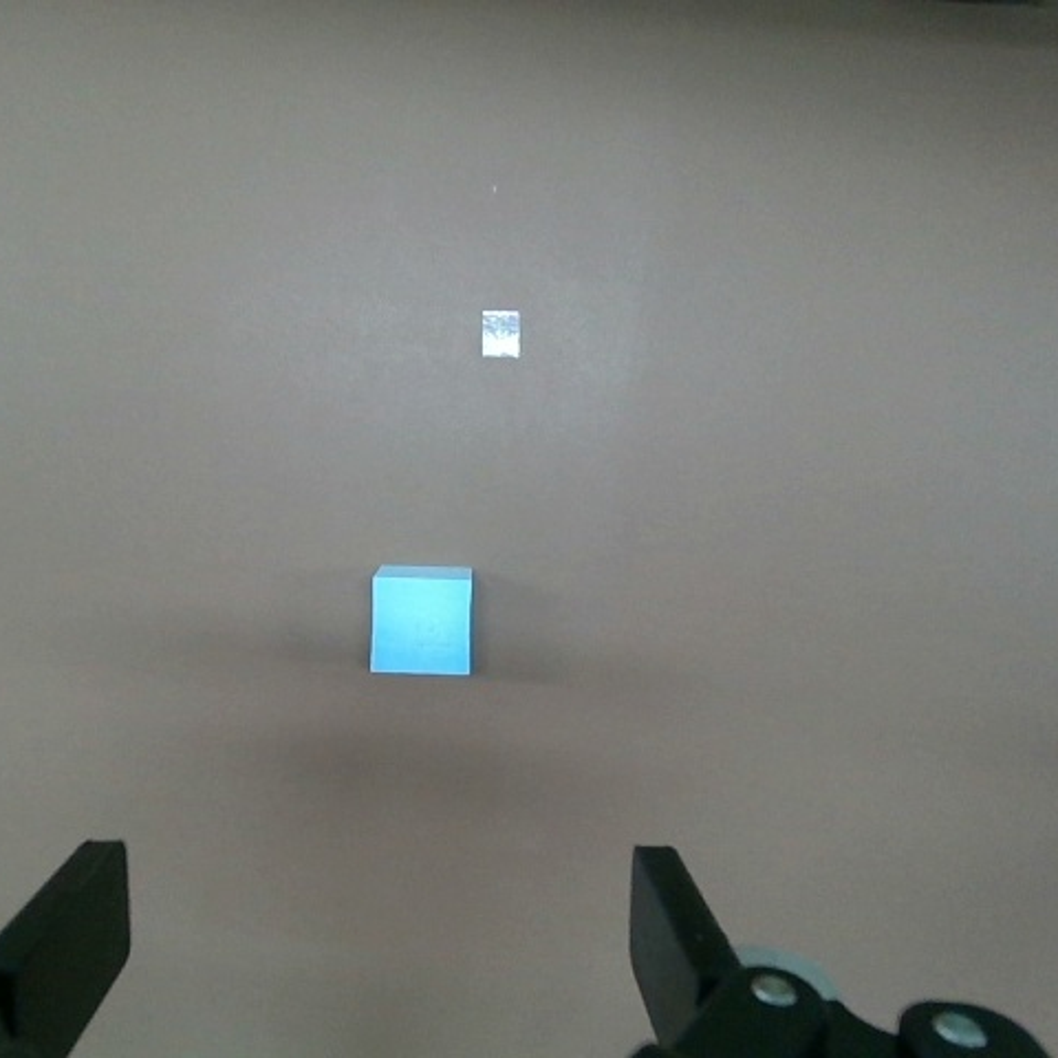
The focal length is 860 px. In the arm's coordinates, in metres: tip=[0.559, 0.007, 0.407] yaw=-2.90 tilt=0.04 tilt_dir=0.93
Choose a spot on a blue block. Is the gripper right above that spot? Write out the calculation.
Blue block: at (422, 605)
Where the gripper would land: (438, 569)
Error right in the image ~ -0.010 m
Error up in the image ~ -0.019 m
Image right, in the arm's axes = (cos(yaw), sin(yaw)) = (cos(-2.90), sin(-2.90)) = (-0.971, -0.239)
Image up, in the arm's axes = (-sin(yaw), cos(yaw)) = (0.239, -0.971)
Move = error right * image right + error up * image up = -0.010 * (-0.971, -0.239) + (-0.019) * (0.239, -0.971) = (0.005, 0.021) m
New position = tip + move = (0.559, 0.007) + (0.005, 0.021) = (0.564, 0.028) m
Length of the move = sqrt(0.005**2 + 0.021**2) = 0.022 m
Lined up (within 0.02 m)? 0.022 >= 0.02, so no
